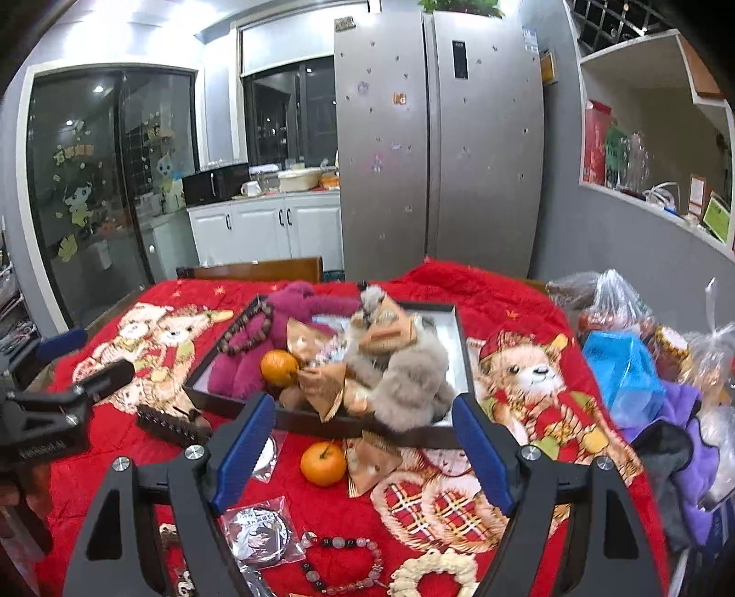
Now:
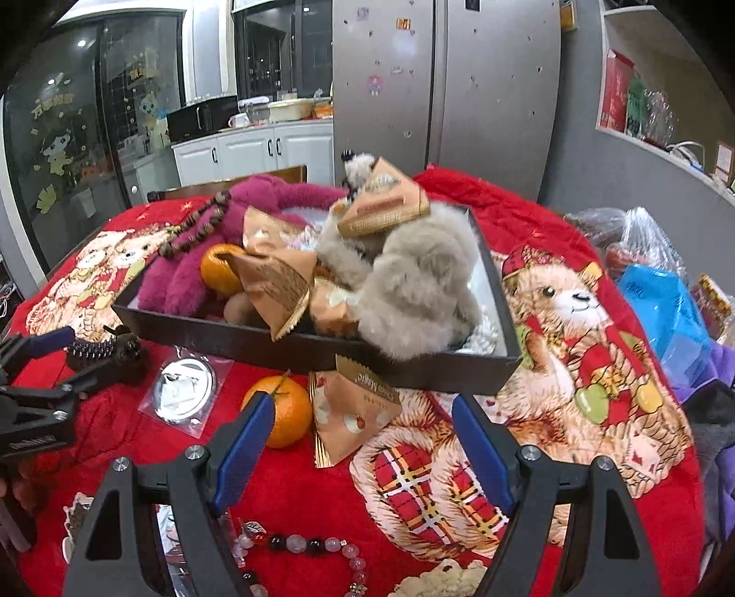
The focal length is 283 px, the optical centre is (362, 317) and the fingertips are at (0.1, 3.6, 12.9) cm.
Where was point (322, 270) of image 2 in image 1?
[349, 374]
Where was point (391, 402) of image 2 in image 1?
[396, 456]
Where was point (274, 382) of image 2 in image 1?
[321, 447]
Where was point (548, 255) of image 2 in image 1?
[520, 336]
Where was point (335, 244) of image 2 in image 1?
[357, 358]
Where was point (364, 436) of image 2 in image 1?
[379, 477]
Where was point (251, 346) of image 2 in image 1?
[304, 423]
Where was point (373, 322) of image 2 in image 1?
[383, 411]
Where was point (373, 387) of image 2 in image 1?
[384, 448]
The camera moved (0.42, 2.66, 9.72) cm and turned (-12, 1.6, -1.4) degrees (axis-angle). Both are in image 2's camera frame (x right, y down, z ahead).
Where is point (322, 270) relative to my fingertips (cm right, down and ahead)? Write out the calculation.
In image 1: (349, 374)
Lens distortion: small
With the camera's turn undone = (349, 374) rotated by (12, -1.6, 1.4) degrees = (341, 314)
Parallax in y = 314 − 270 = 44 px
Pixels from centre = 314 − 317 = -3 px
Depth = (focal length × move down − pixels from centre × move ahead) ÷ parallax = (283 × 2.66 − (-3) × 9.72) ÷ 44 = (752.78 − (-29.16)) ÷ 44 = 781.94 ÷ 44 = 17.8 cm
Right of the camera = (x − centre x) × depth ÷ focal length = (322 − 362) × 17.8 ÷ 283 = -2.5 cm
Down from the camera = (y − centre y) × depth ÷ focal length = (270 − 317) × 17.8 ÷ 283 = -3.0 cm
Offset = (right, down, depth) − fingertips = (-2.5, -3.0, 17.8) − (0.1, 3.6, 12.9) = (-2.6, -6.6, 4.9) cm
Between the fingers? no
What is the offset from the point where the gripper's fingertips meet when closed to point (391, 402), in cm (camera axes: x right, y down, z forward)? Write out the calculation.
In image 1: (396, 456)
Lens distortion: too large to triangulate
Depth ≈ 15.0 cm
Right of the camera ≈ 1.6 cm
Down from the camera ≈ 4.7 cm
Offset = (right, down, depth) − fingertips = (1.6, 4.7, 15.0) − (0.1, 3.6, 12.9) = (1.5, 1.1, 2.1) cm
Between the fingers? no
